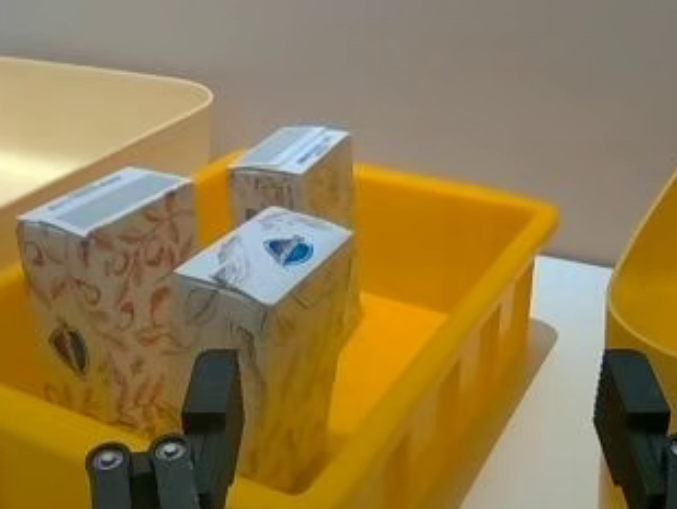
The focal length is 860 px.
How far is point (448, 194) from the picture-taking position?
42.4 centimetres

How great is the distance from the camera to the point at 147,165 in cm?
47.7

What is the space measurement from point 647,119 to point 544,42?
0.234 feet

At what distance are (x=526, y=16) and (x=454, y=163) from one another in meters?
0.10

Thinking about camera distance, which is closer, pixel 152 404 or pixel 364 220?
pixel 152 404

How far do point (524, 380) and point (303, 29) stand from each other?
263mm

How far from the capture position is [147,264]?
32.8cm

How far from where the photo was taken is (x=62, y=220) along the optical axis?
1.008 ft

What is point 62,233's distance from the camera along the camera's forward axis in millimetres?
301

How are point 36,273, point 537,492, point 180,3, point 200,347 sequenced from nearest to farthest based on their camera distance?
point 200,347, point 36,273, point 537,492, point 180,3

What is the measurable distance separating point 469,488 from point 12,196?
396mm

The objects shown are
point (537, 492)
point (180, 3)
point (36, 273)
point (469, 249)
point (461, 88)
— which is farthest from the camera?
point (180, 3)

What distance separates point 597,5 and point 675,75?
2.24 inches

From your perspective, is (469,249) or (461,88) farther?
(461,88)

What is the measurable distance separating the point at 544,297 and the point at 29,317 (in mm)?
269

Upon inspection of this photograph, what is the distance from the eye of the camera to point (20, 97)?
2.053 feet

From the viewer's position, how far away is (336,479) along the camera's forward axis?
23.7cm

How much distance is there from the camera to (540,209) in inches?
15.76

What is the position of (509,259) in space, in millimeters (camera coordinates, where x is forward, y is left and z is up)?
(355, -71, -2)

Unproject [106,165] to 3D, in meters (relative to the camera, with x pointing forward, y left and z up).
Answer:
(0.444, 0.119, 0.046)

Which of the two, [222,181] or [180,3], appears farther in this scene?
[180,3]

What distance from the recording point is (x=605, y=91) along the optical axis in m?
0.47

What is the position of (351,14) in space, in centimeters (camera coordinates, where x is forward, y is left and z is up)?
(51.7, -0.8, 14.6)
